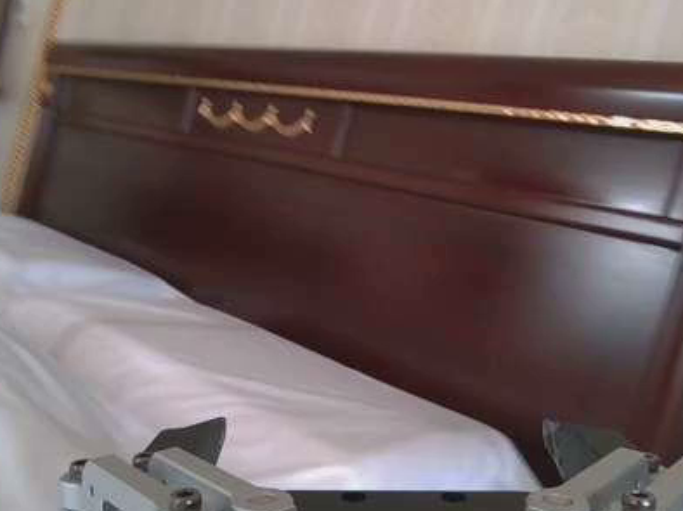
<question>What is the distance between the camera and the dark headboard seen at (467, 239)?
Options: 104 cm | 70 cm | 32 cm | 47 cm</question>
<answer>104 cm</answer>
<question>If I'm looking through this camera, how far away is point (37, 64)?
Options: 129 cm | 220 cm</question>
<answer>220 cm</answer>
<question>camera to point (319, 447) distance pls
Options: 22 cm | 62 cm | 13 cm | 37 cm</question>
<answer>62 cm</answer>
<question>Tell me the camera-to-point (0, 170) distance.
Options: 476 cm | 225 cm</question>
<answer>225 cm</answer>
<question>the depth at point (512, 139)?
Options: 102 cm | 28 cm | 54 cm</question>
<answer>102 cm</answer>
